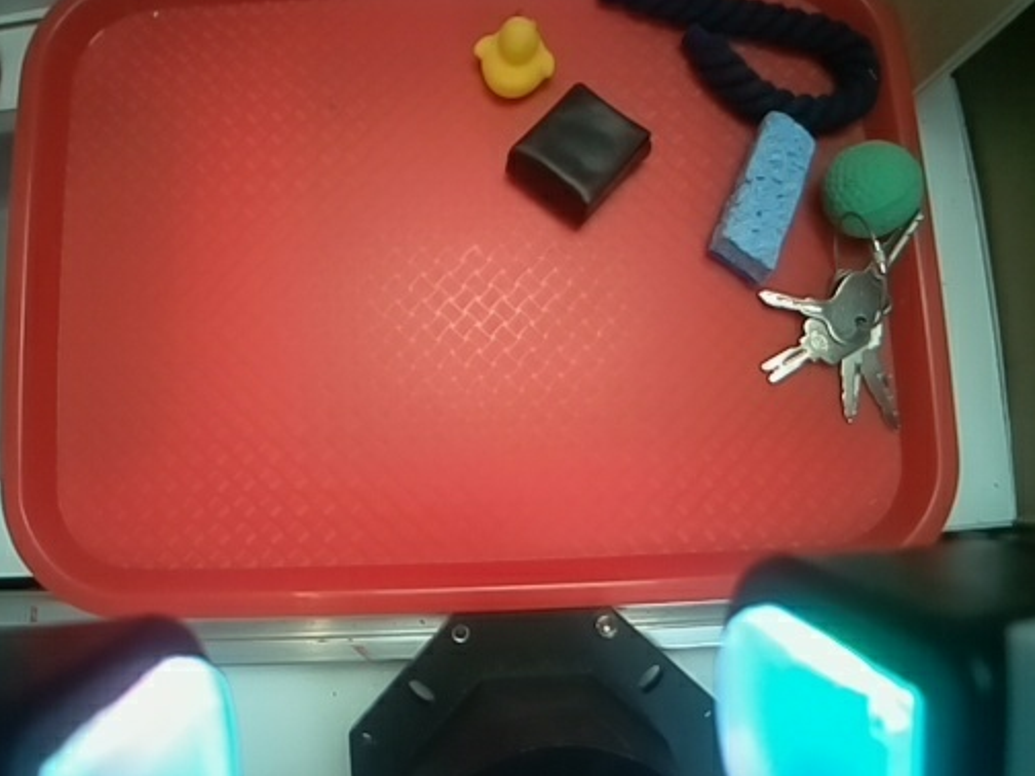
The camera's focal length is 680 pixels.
Teleop here, how wide is the blue sponge so I can set the jaws (cm)? Number only. 2.7
What does the blue sponge measure lengthwise (cm)? Number only. 6.9
How wide is the green dimpled ball, so I know how far to open the claw (cm)? Number only. 4.0
Estimate the camera's range to the green dimpled ball. (in cm) Number only. 27.1
